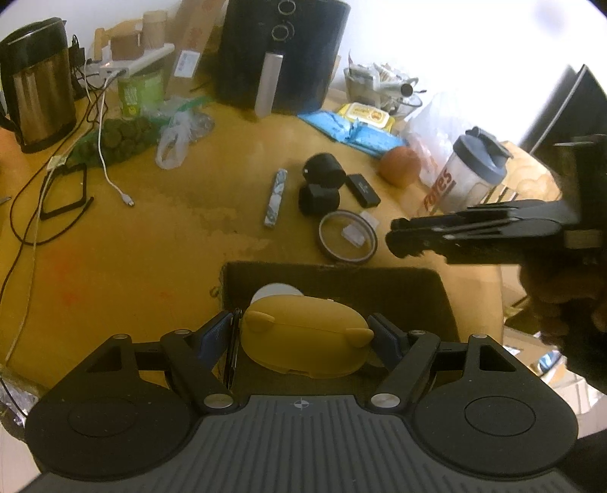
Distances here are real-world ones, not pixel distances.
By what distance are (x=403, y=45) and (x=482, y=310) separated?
31.73 inches

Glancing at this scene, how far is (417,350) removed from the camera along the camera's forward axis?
85mm

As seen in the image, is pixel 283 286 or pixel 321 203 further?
pixel 321 203

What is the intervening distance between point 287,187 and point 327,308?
0.325 metres

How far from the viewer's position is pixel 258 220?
373mm

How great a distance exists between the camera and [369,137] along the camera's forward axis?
20.64 inches

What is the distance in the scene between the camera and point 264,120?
1.752ft

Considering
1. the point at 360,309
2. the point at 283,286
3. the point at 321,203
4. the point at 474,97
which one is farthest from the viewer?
the point at 474,97

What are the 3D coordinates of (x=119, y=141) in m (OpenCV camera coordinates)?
(-0.286, -0.176, 0.351)

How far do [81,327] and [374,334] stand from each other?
294mm

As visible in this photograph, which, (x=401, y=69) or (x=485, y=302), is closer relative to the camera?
(x=485, y=302)

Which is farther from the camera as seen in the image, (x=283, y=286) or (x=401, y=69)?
(x=401, y=69)

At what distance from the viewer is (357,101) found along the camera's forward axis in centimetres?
61.7

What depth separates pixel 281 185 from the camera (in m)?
0.409

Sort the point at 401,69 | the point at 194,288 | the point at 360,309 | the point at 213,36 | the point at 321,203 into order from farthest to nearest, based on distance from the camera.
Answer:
the point at 401,69, the point at 213,36, the point at 321,203, the point at 360,309, the point at 194,288

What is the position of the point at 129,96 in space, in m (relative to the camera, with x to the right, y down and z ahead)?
(-0.322, -0.295, 0.397)

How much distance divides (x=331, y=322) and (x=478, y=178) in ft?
1.093

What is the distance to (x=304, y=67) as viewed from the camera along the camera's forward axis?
18.45 inches

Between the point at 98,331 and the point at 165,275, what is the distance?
0.102m

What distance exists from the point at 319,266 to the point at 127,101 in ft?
1.585

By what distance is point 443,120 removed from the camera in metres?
0.489

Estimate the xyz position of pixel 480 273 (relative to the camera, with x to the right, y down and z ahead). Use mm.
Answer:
(320, 36, 430)

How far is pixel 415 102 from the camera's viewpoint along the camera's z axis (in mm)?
587
